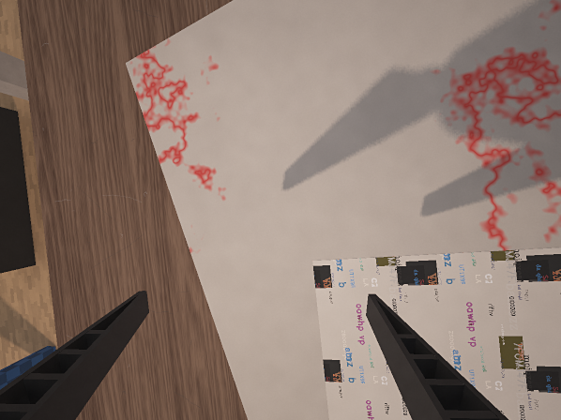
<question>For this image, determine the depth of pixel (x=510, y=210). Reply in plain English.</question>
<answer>About 0.178 metres.</answer>
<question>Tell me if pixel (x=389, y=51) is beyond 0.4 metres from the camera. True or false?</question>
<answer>False</answer>
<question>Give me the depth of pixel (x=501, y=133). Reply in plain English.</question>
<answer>It's roughly 0.177 metres from the lens.</answer>
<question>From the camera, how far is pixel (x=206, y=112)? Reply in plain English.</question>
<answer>That's 0.221 metres.</answer>
